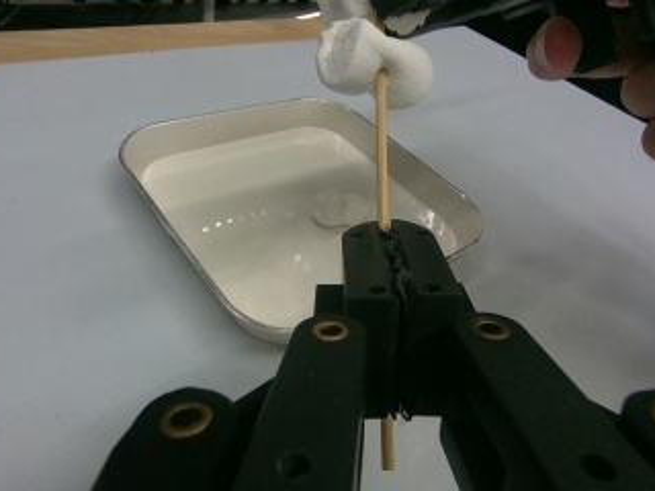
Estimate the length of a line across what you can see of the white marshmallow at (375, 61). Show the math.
Physical size ≈ 1.4 cm
Edges: (366, 91), (384, 35)
Size in pixels = √((384 − 366)² + (91 − 35)²) = 59 px
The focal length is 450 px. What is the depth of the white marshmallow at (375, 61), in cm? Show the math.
Distance from the camera = focal length × physical size ÷ size in pixels = 450 × 1.4 ÷ 59 = 10.7 cm
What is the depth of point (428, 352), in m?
0.079
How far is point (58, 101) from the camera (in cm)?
26.5
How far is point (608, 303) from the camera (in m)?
0.241
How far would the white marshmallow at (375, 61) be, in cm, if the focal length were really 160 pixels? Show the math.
Distance from the camera = focal length × physical size ÷ size in pixels = 160 × 1.4 ÷ 59 = 3.8 cm
